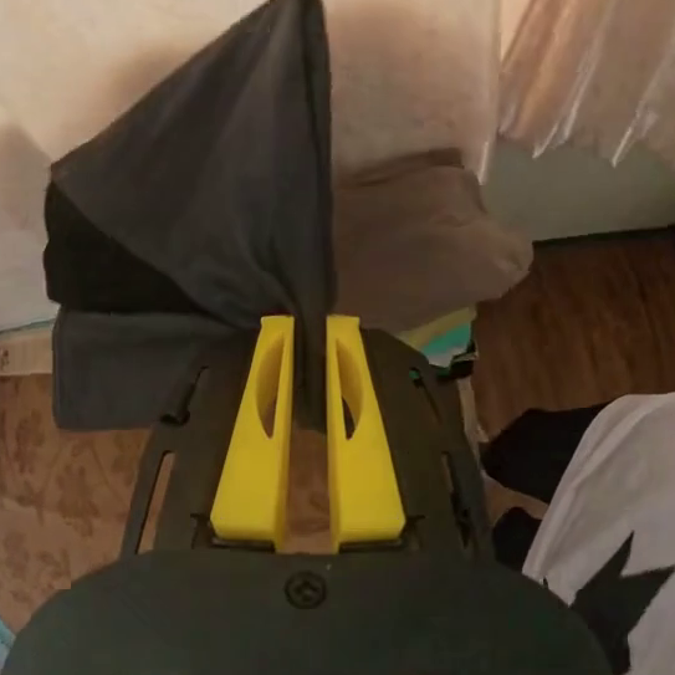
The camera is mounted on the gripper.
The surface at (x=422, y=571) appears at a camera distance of 51 millimeters.
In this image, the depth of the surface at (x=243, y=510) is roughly 65 millimeters.
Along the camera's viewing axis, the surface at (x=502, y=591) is 48 millimeters out.
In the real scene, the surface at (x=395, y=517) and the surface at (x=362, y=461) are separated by 15 millimeters, point to point.
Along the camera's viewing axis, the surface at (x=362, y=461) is 76 millimeters out.
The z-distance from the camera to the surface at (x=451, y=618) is 45 millimeters.
